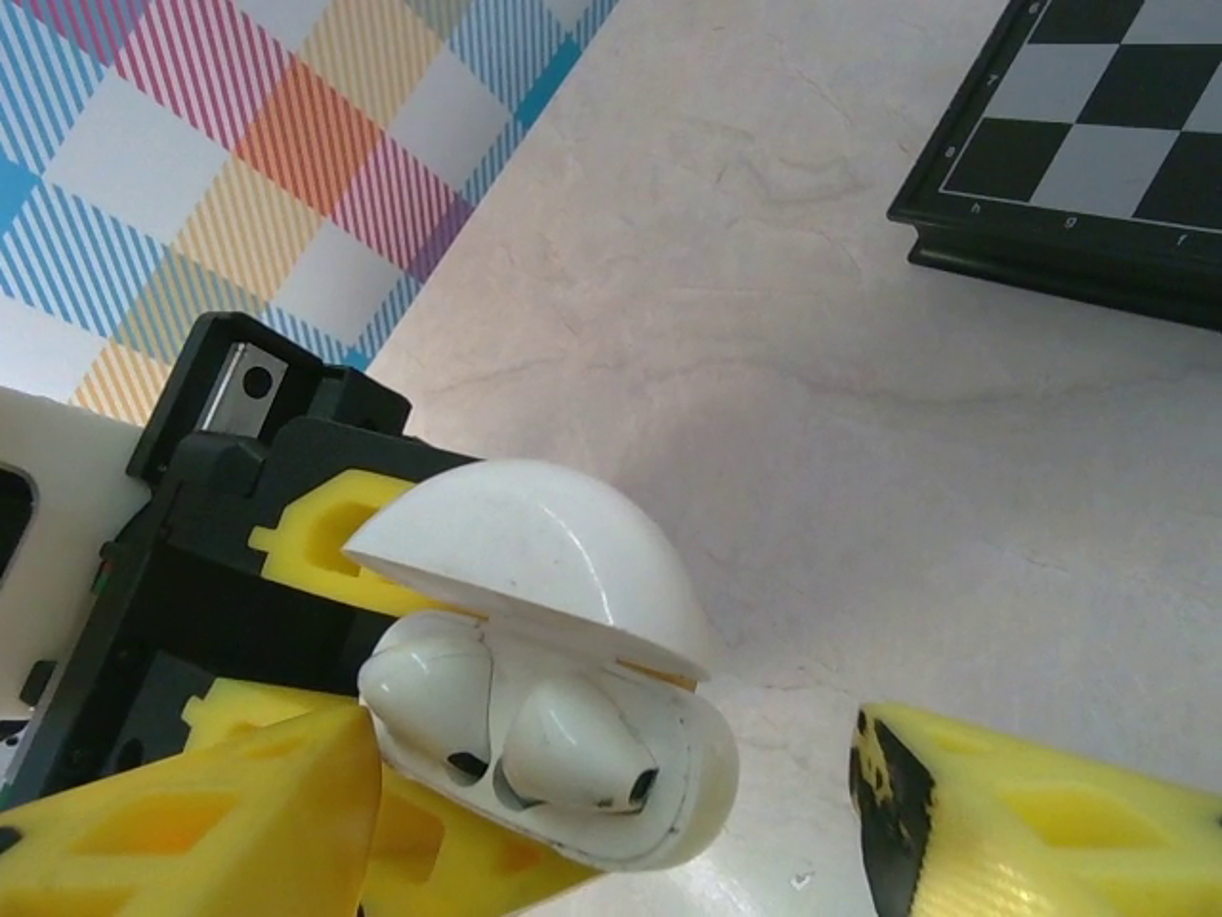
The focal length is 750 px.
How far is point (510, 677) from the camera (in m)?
0.089
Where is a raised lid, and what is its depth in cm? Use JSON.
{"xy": [526, 545], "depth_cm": 7.7}
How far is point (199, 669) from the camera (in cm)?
10.8
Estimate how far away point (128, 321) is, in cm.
58.4
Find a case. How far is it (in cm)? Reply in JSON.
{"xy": [688, 786], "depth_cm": 7.7}
